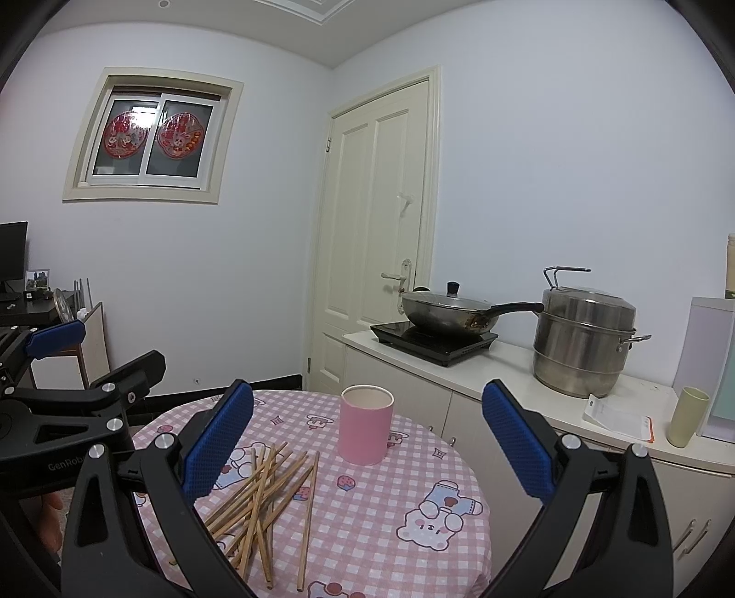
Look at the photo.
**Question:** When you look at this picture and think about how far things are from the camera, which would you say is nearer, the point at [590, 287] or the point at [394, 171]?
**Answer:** I'd say the point at [590, 287].

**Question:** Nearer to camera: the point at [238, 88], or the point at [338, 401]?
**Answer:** Looks like the point at [338, 401].

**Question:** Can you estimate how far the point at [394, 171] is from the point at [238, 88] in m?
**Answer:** Straight line: 1.18 m.

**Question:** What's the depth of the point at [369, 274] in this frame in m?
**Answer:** The point at [369, 274] sits about 1.47 m away.

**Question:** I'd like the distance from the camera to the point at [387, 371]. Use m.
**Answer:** 0.72 m, roughly.

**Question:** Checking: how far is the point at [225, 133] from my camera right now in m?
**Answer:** Its depth is about 1.35 m.

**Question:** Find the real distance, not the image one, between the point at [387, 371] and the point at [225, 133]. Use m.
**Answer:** About 1.62 m apart.

